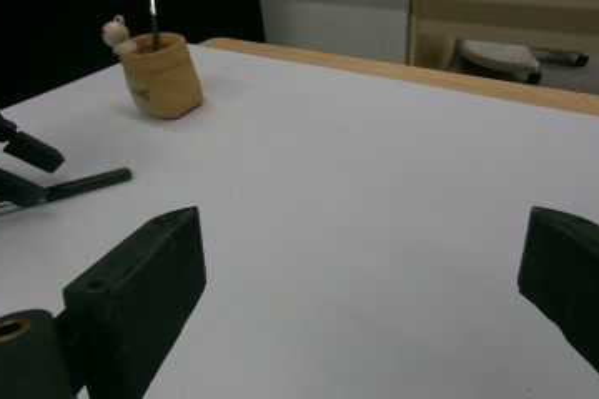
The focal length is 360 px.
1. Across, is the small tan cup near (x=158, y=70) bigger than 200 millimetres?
no
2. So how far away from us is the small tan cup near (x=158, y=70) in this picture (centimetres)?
38.6 centimetres
